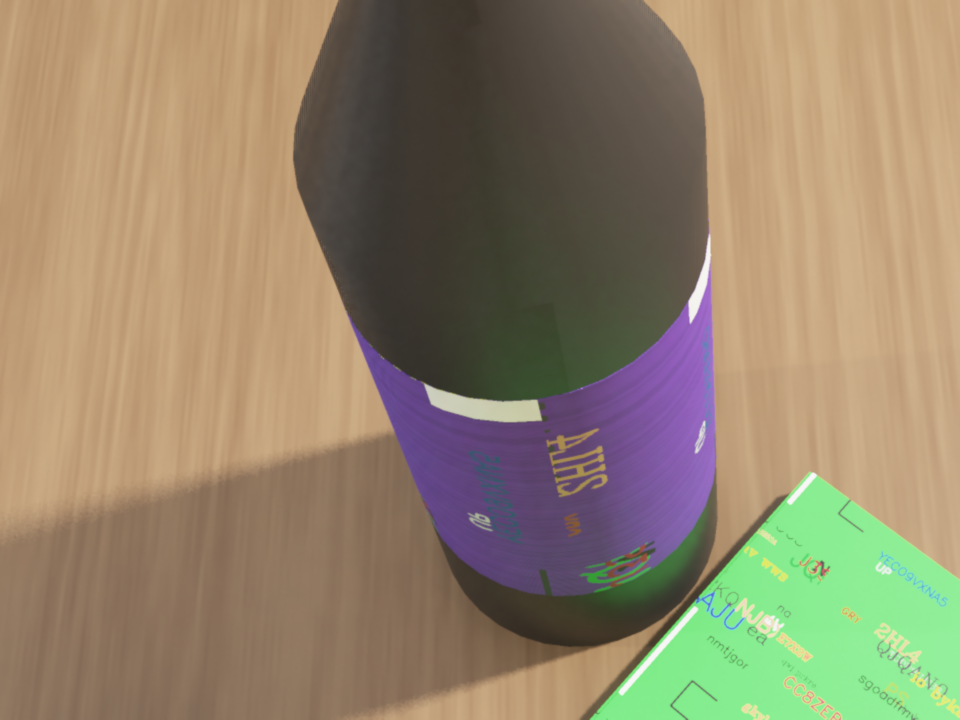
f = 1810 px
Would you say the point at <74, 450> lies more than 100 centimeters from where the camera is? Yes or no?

no

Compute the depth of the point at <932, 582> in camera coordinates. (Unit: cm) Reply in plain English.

The estimated depth of the point at <932, 582> from the camera is 46.1 centimeters.

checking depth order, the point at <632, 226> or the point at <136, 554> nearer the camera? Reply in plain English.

When the point at <632, 226> and the point at <136, 554> are compared by distance to the camera, the closer is the point at <632, 226>.

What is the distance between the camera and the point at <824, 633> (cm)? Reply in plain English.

The camera's distance to the point at <824, 633> comes out to 45.9 centimeters.

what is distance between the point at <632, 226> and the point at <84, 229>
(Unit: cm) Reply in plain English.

The point at <632, 226> and the point at <84, 229> are 28.9 centimeters apart.

